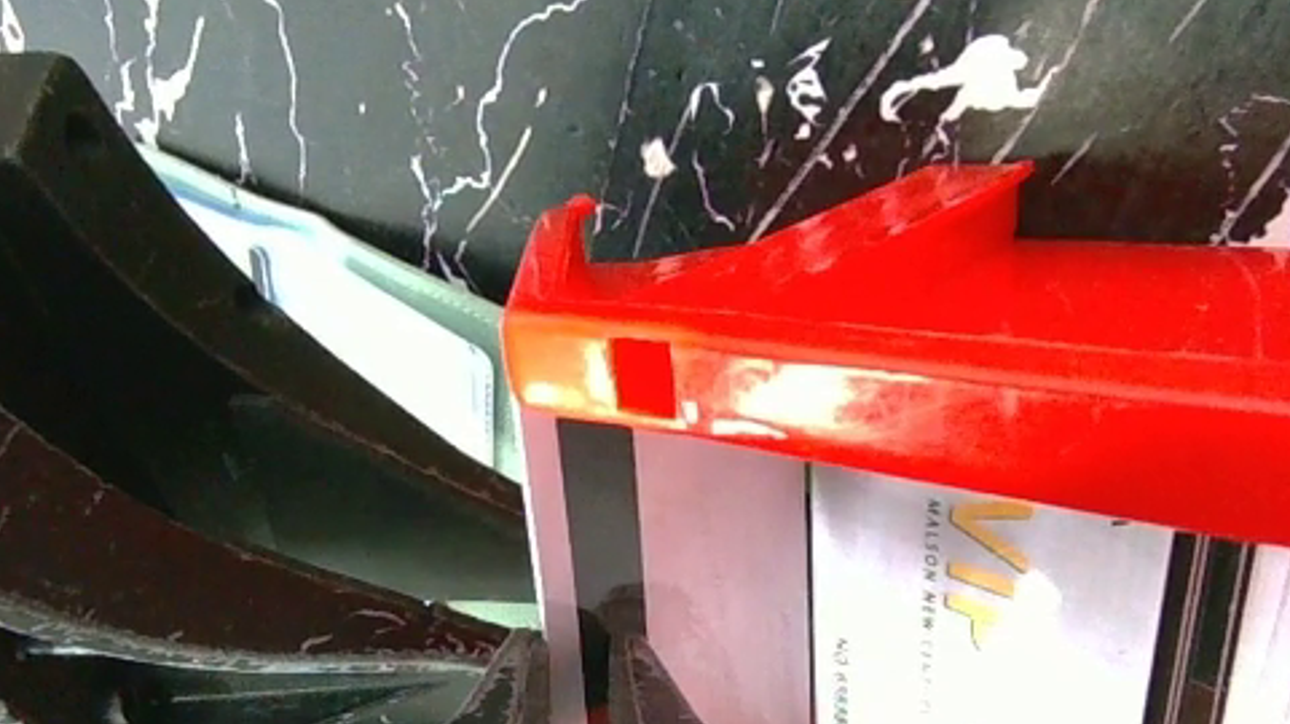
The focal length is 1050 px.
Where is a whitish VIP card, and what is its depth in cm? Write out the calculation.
Location: (988, 644)
Edges: (816, 636), (1146, 697)
Apparent span = sqrt((1146 - 816)^2 + (697 - 636)^2) = 336 px
True span ≈ 5.2 cm
Distance = focal length * true span / apparent span = 1050 * 5.2 / 336 = 16.2 cm
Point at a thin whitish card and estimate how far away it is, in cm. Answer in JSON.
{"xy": [553, 540], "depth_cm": 13.3}
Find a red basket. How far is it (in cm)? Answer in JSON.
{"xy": [1015, 379], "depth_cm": 7.4}
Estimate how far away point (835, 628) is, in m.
0.173
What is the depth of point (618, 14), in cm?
16.8
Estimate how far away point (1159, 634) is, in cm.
13.3
